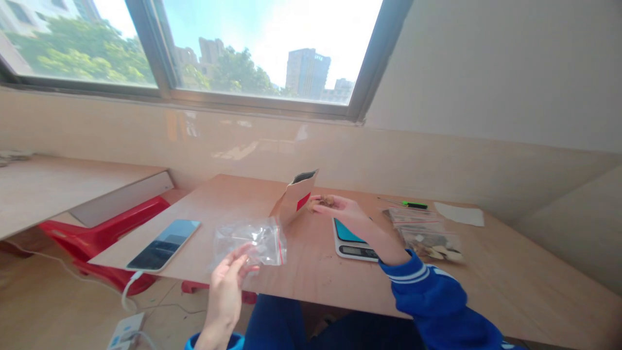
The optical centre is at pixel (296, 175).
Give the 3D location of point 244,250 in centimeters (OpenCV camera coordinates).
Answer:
(-10.1, 19.1, 29.9)

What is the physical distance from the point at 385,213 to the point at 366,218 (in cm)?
37.2

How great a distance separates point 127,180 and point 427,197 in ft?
4.387

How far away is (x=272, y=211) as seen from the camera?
452 mm

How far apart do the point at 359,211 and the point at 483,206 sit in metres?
0.778

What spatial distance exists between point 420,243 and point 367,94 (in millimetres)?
618

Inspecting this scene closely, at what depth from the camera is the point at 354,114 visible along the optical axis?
55.0 centimetres

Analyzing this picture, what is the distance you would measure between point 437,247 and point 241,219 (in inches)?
22.34

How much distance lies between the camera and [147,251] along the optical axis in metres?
0.363

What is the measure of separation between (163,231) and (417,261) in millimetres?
579

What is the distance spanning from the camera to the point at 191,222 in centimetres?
46.3

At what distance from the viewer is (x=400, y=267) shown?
0.235 metres

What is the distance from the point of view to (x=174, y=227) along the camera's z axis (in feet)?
1.440

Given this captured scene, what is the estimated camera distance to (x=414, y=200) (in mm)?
693

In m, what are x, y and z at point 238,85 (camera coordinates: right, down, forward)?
(-1.182, -2.454, 3.158)

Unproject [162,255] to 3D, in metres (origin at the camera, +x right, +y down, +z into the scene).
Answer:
(-0.309, 0.244, 0.357)

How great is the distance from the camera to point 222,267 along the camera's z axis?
269 mm

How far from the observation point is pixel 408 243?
1.420ft
